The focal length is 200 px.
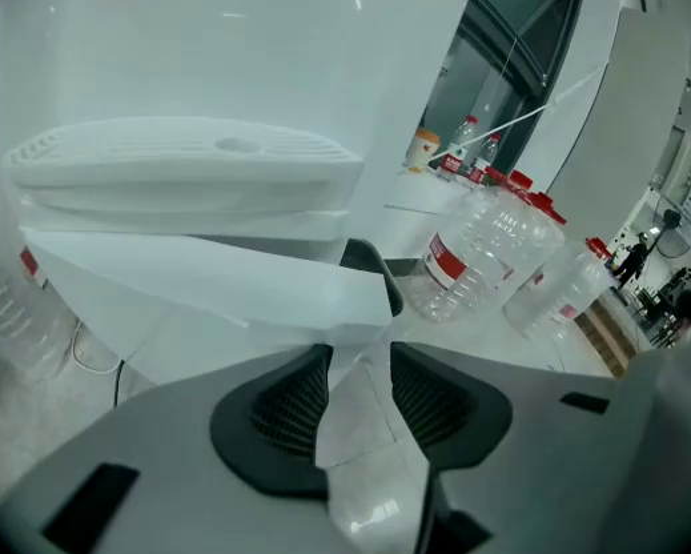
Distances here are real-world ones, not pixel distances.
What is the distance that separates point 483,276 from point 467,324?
0.271 meters

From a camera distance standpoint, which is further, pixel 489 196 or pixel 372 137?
pixel 489 196

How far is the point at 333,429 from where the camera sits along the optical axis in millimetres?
376

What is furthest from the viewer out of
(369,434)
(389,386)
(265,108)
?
(389,386)

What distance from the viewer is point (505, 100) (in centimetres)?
70.7

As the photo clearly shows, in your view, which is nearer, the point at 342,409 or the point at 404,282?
the point at 342,409

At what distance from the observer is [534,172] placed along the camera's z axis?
727 millimetres

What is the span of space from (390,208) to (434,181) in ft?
0.578

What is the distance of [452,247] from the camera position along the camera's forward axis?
1.667 ft

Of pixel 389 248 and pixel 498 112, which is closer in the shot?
pixel 389 248

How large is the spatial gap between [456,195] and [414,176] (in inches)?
6.72

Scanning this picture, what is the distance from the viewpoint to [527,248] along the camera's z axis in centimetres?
49.9

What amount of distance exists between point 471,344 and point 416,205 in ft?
1.703

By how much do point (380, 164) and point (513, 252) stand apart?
593 mm

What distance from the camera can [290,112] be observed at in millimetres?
91

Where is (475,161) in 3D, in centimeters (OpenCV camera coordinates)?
(46.8, -40.1, 56.5)

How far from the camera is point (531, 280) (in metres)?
0.700

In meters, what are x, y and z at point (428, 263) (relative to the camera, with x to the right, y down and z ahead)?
(0.255, -0.040, 0.592)

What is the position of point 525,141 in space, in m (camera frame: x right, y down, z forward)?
(0.994, -0.714, 0.718)

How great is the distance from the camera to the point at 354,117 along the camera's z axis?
3.68 inches

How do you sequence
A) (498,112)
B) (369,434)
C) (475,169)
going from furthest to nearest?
(498,112)
(475,169)
(369,434)

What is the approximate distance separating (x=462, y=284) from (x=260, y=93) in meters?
0.604

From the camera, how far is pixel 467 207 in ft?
1.584
